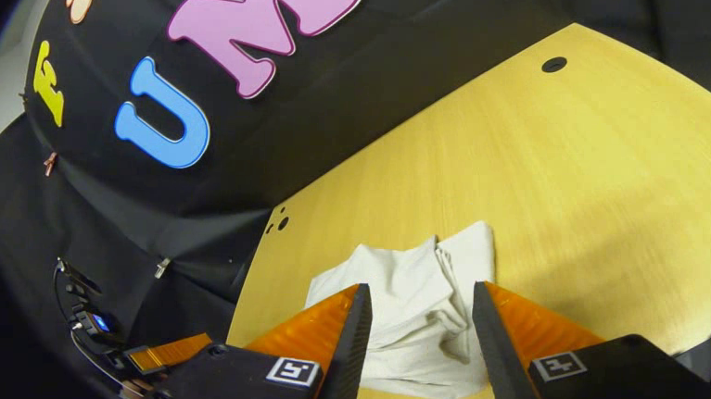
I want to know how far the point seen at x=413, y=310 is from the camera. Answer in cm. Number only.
34.4
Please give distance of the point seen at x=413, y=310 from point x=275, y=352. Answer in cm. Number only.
28.8
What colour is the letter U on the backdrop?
Light blue
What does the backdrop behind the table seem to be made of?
It seems to be made of cloth.
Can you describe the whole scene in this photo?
A gripper with two fingers is positioned over a crumpled piece of fabric lying on a table. Dark cloth hangs behind the table, with large colourful letters on it. Another device with a small lit screen is visible at the lower left.
